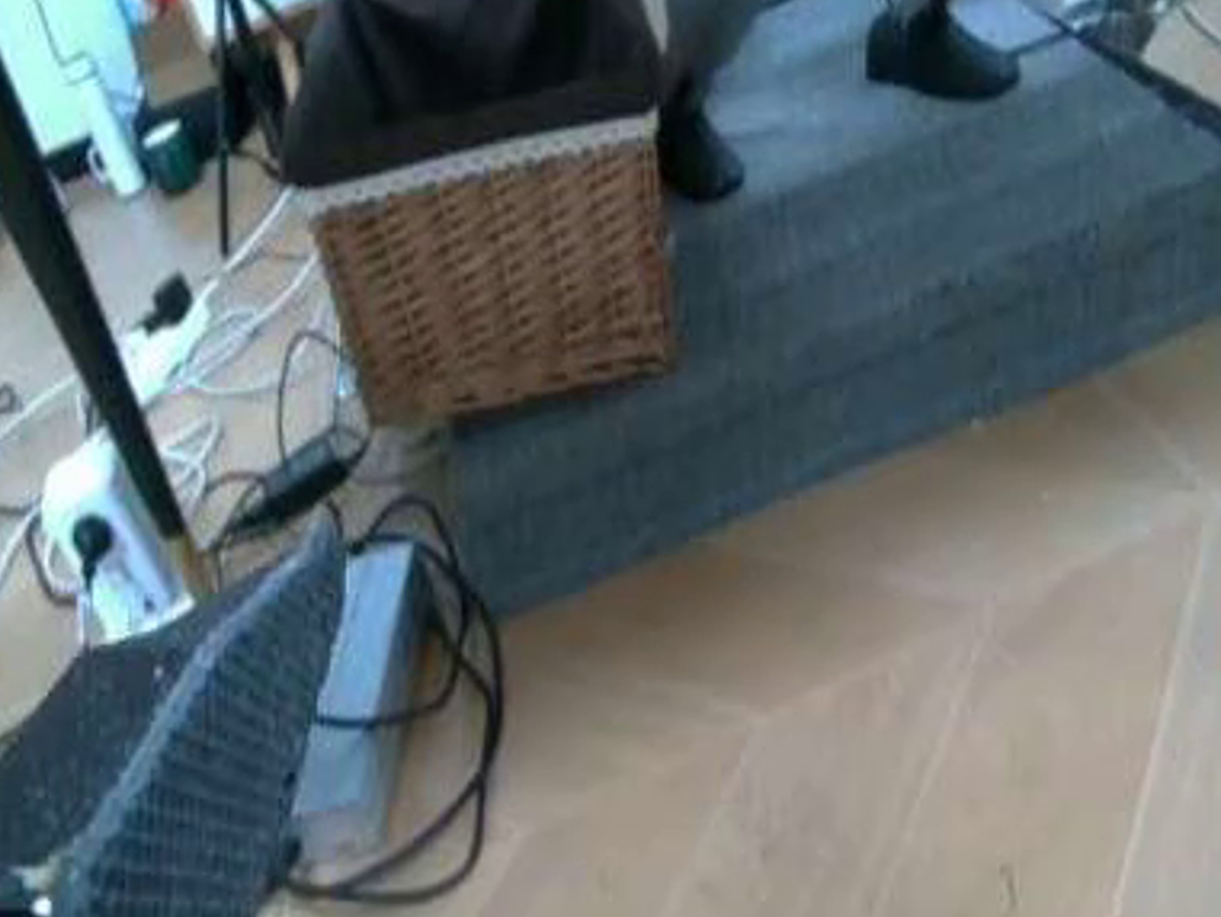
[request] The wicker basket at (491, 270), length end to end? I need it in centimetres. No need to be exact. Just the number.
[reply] 29
